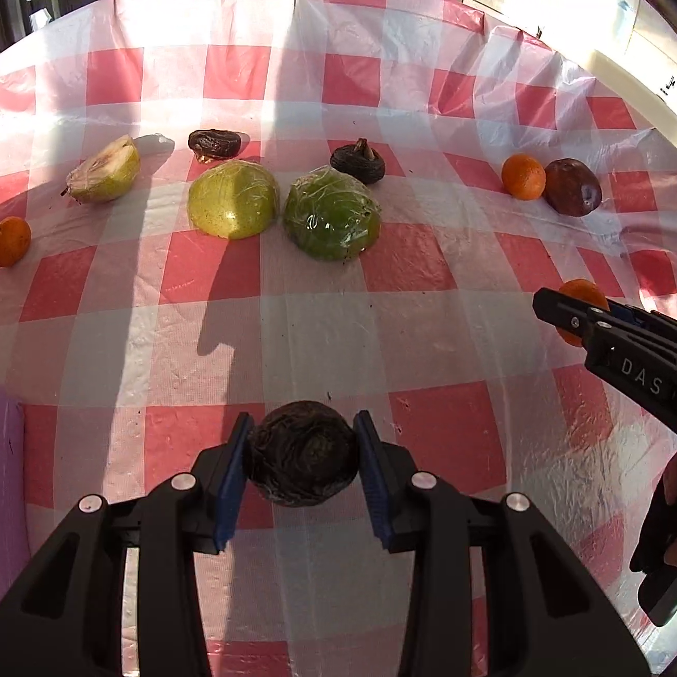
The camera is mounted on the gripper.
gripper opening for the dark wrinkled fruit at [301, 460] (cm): 4
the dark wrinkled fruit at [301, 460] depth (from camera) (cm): 9
